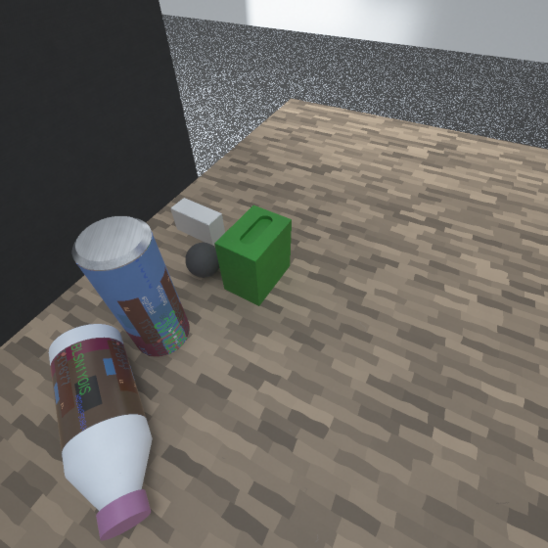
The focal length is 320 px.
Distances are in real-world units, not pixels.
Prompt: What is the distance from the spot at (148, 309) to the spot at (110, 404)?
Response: 3 inches

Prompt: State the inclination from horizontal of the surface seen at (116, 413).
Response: 36°

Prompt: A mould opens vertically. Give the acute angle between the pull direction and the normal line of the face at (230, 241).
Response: 0°

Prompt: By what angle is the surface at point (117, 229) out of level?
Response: 0°

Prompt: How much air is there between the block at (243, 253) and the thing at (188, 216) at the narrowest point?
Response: 2 inches

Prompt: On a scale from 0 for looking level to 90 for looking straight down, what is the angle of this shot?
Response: 50°

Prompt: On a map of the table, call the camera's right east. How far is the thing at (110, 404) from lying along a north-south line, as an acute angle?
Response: 29°

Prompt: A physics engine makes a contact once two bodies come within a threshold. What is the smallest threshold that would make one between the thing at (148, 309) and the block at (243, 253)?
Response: 2 inches

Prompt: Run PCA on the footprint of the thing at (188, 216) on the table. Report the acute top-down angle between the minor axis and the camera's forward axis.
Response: 32°

